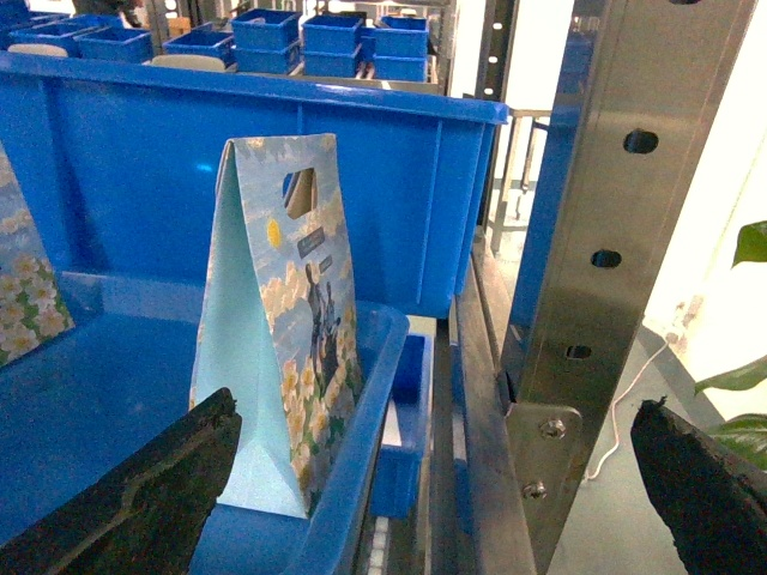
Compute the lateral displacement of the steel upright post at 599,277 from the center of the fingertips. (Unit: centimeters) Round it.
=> 8 centimeters to the right
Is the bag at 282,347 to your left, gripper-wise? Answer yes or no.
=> yes
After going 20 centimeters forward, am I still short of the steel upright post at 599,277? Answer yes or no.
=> no
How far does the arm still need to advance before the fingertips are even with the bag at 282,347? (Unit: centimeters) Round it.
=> 7 centimeters
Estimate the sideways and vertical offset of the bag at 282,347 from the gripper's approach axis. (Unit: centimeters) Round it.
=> 5 centimeters to the left and 4 centimeters down
